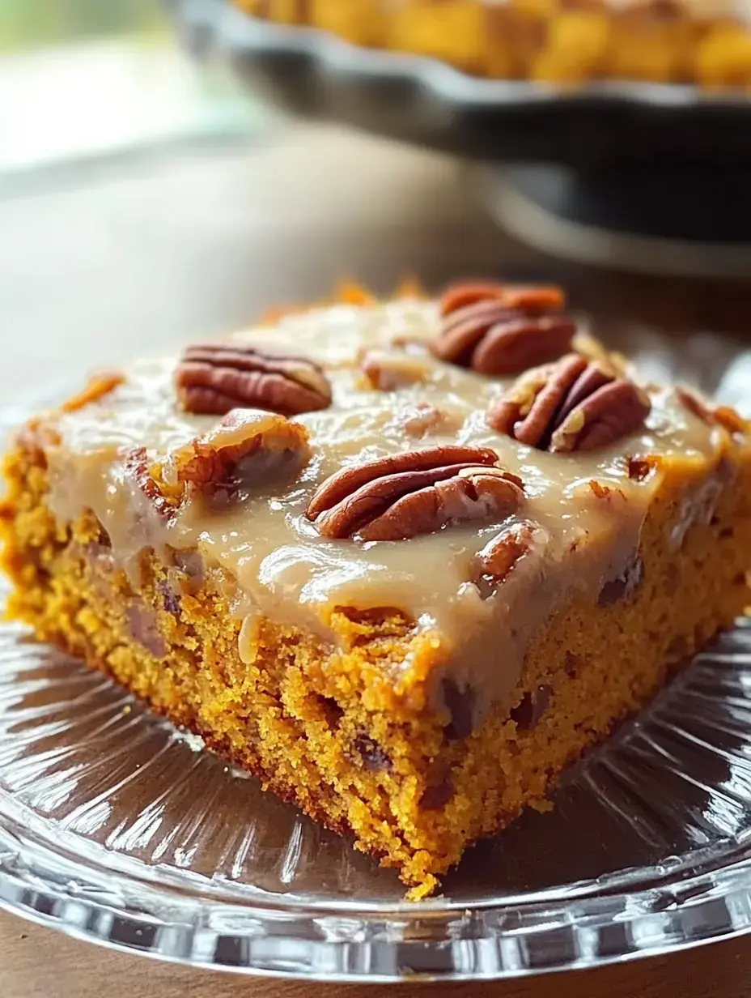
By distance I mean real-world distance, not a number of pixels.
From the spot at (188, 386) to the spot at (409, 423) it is 0.03 metres.
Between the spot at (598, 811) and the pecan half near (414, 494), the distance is 0.05 metres.
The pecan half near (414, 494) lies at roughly 0.25 metres from the camera.
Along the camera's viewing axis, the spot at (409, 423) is 0.28 metres out.
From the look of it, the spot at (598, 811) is 0.26 metres from the camera.
